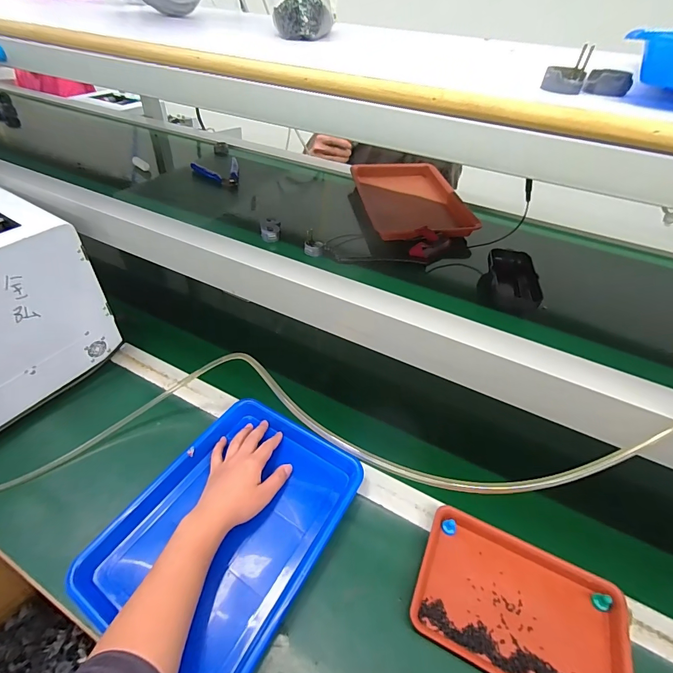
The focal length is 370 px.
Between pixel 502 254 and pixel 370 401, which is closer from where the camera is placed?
pixel 502 254

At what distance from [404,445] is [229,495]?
0.969ft

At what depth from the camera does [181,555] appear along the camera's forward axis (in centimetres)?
44.4

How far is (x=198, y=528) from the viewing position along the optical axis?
469 mm

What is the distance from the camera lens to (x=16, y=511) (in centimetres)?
54.4

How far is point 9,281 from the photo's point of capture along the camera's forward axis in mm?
513

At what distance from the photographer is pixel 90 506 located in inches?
23.13

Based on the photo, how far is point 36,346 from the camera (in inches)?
23.21

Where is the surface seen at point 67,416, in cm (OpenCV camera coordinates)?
(-48.1, 14.2, 65.8)

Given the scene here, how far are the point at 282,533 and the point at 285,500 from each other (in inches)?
1.80

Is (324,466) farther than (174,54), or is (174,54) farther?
(324,466)

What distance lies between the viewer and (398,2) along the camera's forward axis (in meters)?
2.134

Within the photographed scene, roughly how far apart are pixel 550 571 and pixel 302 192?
1.003 meters

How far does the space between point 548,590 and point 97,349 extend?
799 mm

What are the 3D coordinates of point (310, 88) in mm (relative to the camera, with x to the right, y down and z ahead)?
(-21, -199, 295)

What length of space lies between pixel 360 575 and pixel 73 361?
1.928 ft

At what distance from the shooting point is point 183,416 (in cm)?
65.9

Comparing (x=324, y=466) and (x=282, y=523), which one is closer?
(x=282, y=523)

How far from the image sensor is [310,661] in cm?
43.4

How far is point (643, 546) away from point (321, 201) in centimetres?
99.3

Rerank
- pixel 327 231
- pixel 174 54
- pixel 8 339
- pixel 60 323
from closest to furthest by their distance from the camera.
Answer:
pixel 174 54, pixel 8 339, pixel 60 323, pixel 327 231

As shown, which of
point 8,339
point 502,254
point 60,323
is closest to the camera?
point 502,254

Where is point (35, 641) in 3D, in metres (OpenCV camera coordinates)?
(-0.680, 0.685, 0.841)
